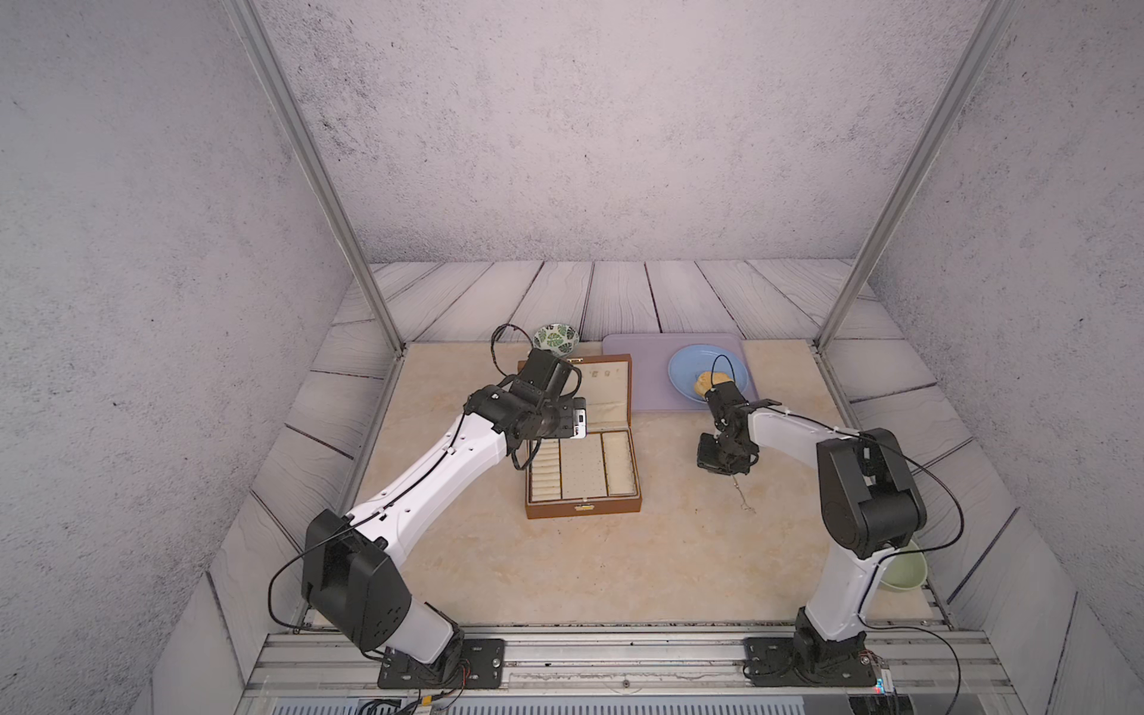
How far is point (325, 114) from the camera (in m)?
0.836
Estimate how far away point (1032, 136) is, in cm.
68.0
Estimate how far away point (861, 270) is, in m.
1.068
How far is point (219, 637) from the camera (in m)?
0.674
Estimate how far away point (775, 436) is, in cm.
66.7
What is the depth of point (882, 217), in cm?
97.6
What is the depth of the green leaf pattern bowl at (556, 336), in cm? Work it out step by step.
Actual span ≈ 11.7 cm
Edge pixels: (536, 328), (577, 344)
Span in the image = √((577 − 536)² + (344 − 328)²) = 44 px
Focal length ≈ 450 px
Depth = focal length × actual span ÷ span in the image = 450 × 11.7 ÷ 44 = 119.7 cm
